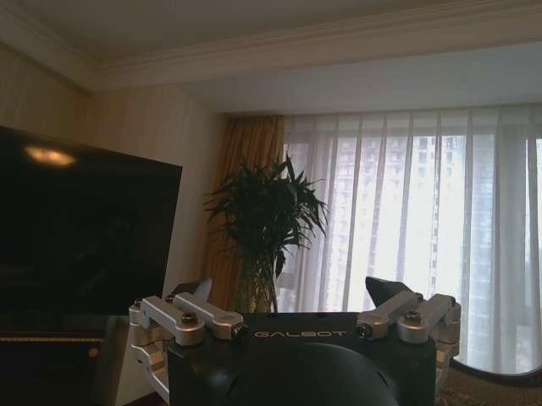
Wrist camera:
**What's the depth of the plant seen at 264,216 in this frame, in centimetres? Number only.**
188.0

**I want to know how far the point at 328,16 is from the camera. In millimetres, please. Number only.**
1793

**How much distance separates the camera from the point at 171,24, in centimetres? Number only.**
199.5

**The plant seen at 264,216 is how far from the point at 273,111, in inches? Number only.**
43.4

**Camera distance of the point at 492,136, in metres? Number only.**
2.271

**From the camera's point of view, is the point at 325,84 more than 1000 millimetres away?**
Yes

